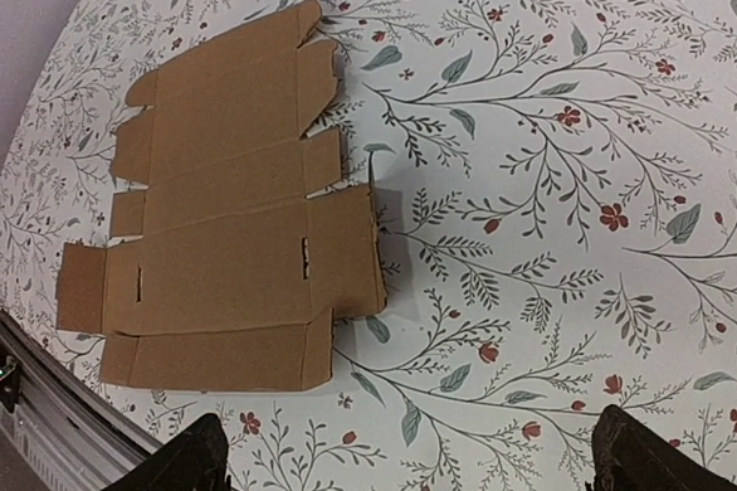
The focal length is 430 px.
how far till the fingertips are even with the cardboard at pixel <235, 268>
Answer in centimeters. ~20.2 centimetres
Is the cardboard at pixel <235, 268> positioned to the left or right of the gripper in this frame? Left
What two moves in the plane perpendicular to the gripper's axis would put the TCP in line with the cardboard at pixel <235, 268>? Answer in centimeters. Left 12.8 centimetres, down 7.6 centimetres
